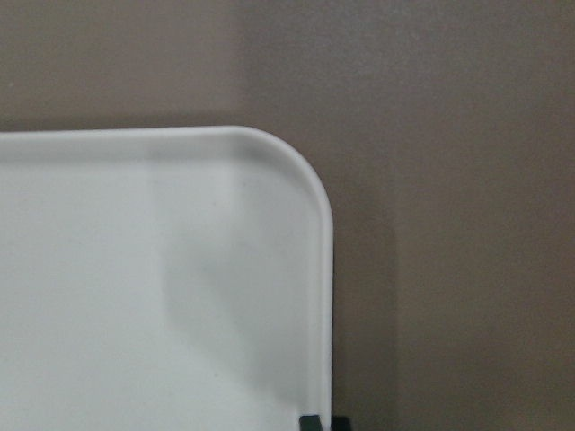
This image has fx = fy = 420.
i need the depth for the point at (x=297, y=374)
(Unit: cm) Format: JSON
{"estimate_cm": 15.0}
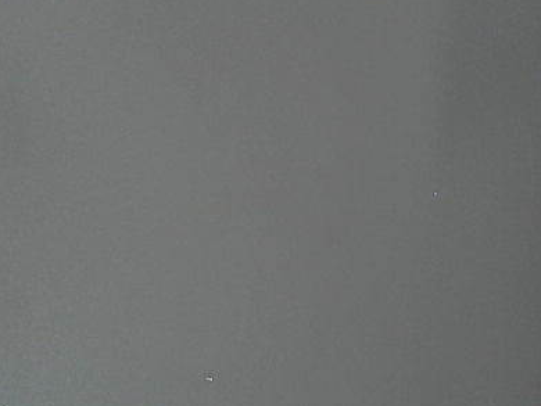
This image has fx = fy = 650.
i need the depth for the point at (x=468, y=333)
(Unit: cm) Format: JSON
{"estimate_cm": 34.3}
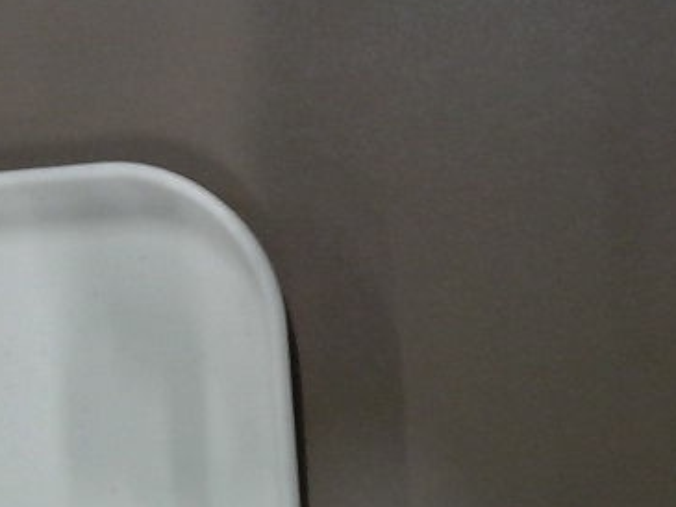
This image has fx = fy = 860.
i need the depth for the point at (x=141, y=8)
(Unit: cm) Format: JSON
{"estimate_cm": 18.2}
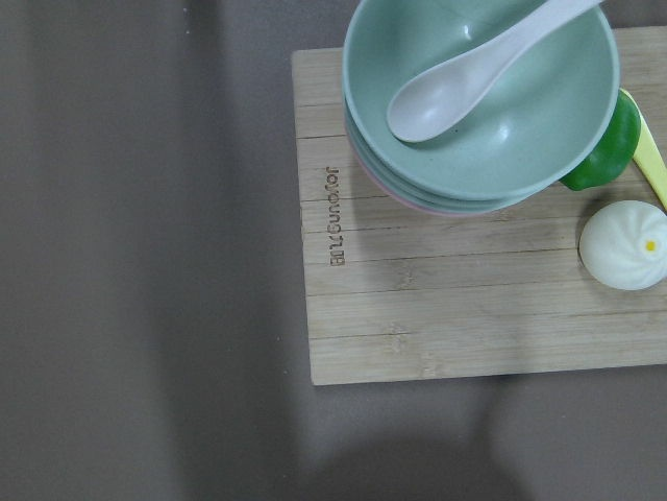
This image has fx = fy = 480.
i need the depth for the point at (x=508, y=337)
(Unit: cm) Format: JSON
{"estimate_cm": 34.4}
